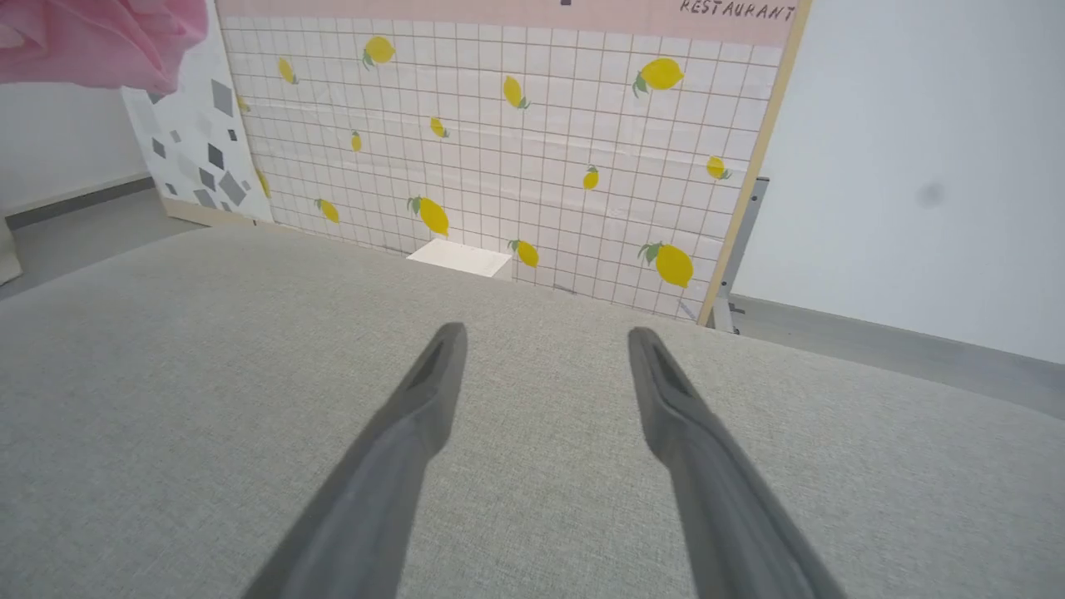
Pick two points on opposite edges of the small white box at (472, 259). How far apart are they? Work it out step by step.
Physical size ≈ 23.7 cm
Edges: (419, 248), (511, 267)
Size in pixels = sqrt((511 - 419)^2 + (267 - 248)^2) = 94 px
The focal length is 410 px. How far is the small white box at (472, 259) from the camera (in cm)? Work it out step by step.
Depth = focal length * physical size / size in pixels = 410 * 23.7 / 94 = 103.4 cm
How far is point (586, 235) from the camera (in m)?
0.919
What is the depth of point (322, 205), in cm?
115.4
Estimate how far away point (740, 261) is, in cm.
99.8
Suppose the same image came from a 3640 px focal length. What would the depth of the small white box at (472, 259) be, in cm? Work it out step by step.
Depth = focal length * physical size / size in pixels = 3640 * 23.7 / 94 = 917.7 cm
